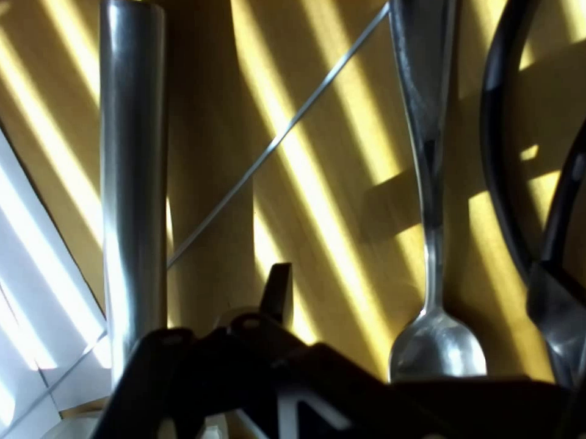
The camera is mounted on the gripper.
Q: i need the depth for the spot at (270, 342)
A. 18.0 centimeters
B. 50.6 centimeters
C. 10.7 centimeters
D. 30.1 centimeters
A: C
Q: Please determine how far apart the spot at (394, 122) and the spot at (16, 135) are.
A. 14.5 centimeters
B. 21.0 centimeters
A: A
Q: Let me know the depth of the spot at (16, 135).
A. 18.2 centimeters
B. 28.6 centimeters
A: A
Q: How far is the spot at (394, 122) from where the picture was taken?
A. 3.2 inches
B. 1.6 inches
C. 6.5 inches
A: C
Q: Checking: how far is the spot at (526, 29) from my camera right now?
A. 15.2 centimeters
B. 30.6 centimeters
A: A
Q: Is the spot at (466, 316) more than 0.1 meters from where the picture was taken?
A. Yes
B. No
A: A
